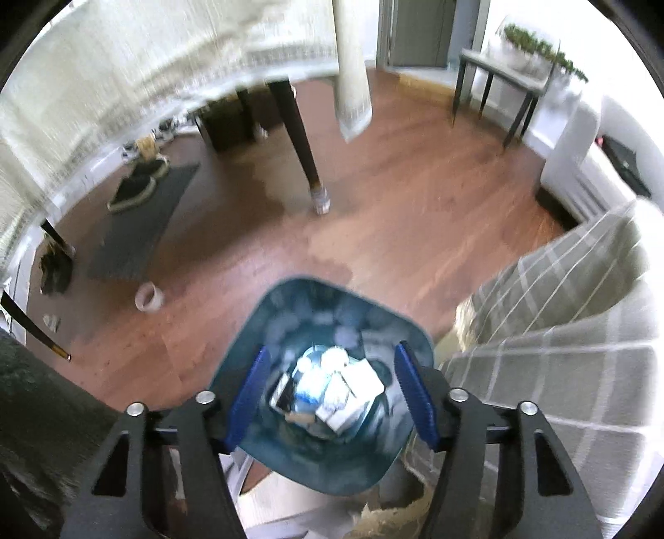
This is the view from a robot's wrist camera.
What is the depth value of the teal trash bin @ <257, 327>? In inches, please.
approximately 12.5 inches

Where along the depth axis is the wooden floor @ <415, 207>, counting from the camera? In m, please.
approximately 0.747 meters

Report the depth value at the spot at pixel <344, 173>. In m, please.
approximately 0.825 meters

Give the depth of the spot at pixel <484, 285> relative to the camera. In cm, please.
approximately 32.4 centimeters

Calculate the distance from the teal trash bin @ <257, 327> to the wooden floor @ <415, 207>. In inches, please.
approximately 24.8 inches

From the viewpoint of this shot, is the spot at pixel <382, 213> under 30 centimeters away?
no

